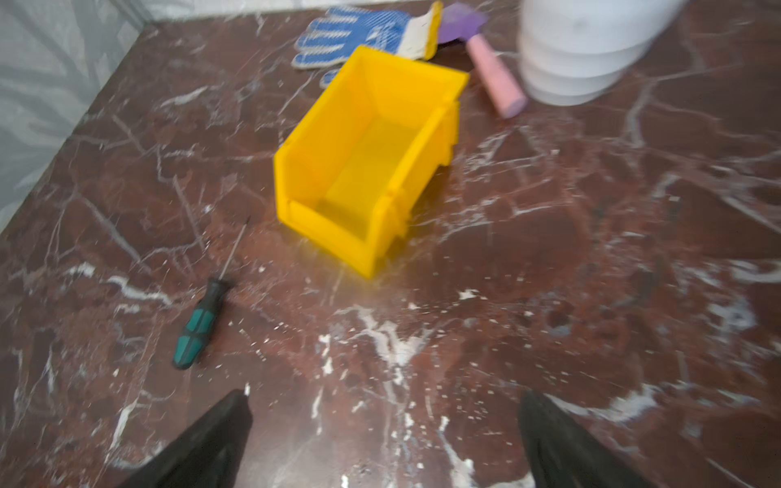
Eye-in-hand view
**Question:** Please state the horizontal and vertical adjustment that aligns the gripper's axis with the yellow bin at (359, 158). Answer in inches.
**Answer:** Shift 1.2 in left and 1.1 in up.

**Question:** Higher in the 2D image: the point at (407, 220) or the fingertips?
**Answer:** The point at (407, 220) is higher in the 2D image.

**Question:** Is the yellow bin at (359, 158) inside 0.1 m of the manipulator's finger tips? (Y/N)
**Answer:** N

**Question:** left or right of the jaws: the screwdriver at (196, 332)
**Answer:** Left, judging by the image.

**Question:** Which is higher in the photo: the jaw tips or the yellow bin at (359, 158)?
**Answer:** The yellow bin at (359, 158) is higher in the photo.

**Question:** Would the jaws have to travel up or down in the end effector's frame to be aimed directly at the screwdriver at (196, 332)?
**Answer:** Shift down.

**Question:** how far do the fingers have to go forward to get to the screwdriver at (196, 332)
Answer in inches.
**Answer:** 5.6 in more.

